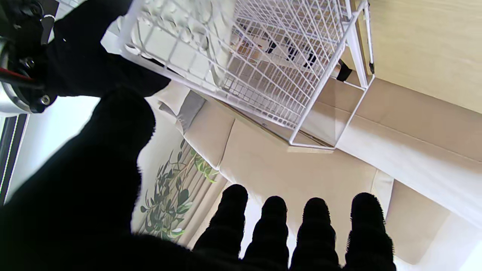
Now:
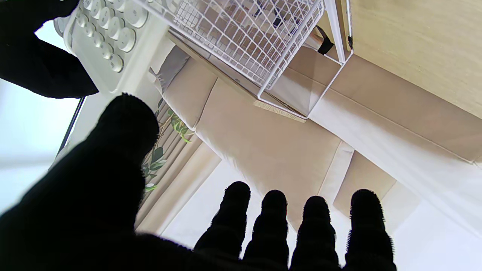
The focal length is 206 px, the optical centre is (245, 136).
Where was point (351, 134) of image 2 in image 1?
[388, 162]
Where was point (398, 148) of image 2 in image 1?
[445, 173]
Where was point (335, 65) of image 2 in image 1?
[357, 90]
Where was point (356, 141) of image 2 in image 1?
[393, 169]
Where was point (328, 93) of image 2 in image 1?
[354, 120]
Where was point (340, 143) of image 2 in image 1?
[376, 173]
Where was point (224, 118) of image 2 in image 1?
[247, 155]
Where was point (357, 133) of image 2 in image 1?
[395, 160]
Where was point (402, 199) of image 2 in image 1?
[460, 231]
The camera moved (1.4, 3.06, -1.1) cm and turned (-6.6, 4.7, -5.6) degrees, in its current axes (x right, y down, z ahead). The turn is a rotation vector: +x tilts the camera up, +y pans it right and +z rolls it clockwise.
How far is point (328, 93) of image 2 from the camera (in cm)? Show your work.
In image 1: (354, 120)
Lens distortion: small
Without the rotation = (354, 120) rotated by (6.6, -4.7, 5.6) degrees = (337, 107)
Shift in y = 107 − 93 = 14 px
Pixels from centre = 107 − 136 = -29 px
Depth = (focal length × move down − pixels from centre × move ahead) / shift = (206 × 3.06 − (-29) × (-1.1)) / 14 = (630.36 − 31.9) / 14 = 598.46 / 14 = 42.7 cm
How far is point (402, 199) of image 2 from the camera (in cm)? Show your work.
In image 1: (460, 231)
Lens distortion: too large to triangulate
Depth by eye ≈ 40.4 cm
